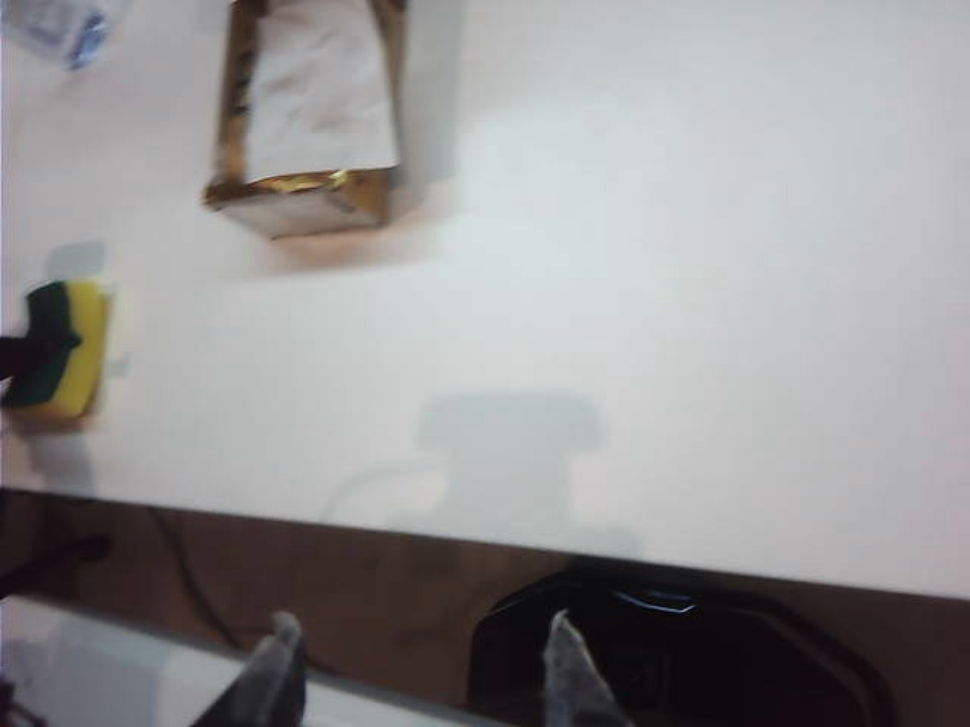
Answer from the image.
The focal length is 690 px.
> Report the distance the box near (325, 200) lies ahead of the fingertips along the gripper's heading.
305 millimeters.
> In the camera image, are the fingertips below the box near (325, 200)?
Yes.
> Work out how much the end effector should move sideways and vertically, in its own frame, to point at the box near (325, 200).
Left 90 millimeters / down 41 millimeters.
